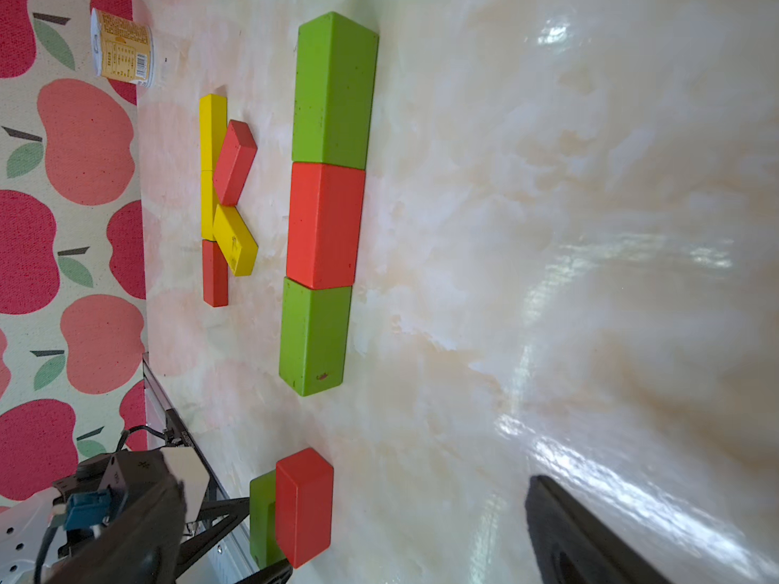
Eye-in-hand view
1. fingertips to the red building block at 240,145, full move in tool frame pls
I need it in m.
Left by 0.087 meters, up by 0.062 meters and forward by 0.231 meters
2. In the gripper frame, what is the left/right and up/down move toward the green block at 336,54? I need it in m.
Left by 0.009 meters and up by 0.107 meters
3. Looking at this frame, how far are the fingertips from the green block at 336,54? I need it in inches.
~6.7 inches
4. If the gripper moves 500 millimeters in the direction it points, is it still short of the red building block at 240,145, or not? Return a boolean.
False
